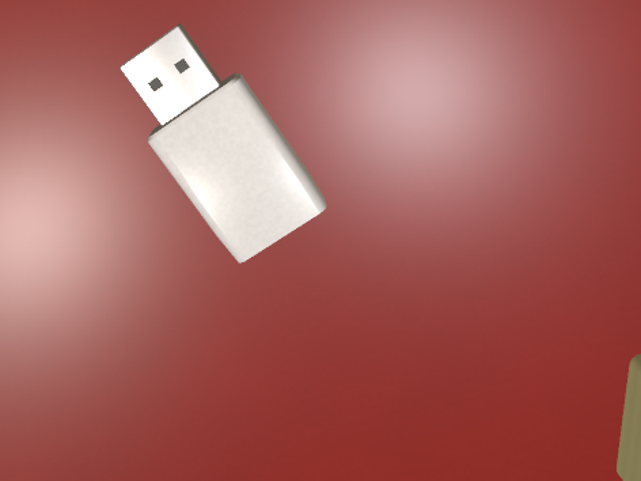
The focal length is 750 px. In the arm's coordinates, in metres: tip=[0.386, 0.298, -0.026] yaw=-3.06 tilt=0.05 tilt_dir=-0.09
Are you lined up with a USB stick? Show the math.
USB stick: at (222, 147)
Spot straight below the gripper: (231, 286)
Error right in the image ≈ -0.002 m
Error up in the image ≈ 0.028 m
Image right, in the arm's axes = (cos(yaw), sin(yaw)) = (cos(-3.06), sin(-3.06)) = (-0.997, -0.082)
Image up, in the arm's axes = (-sin(yaw), cos(yaw)) = (0.082, -0.997)
Move = error right · image right + error up · image up = -0.002 · (-0.997, -0.082) + 0.028 · (0.082, -0.997) = (0.004, -0.028) m
Goal = tip + move = (0.386, 0.298) + (0.004, -0.028) = (0.390, 0.270) m
Length of the move = √(0.004² + (-0.028)²) = 0.028 m
Lined up (within 0.02 m)? 0.028 ≥ 0.02, so no
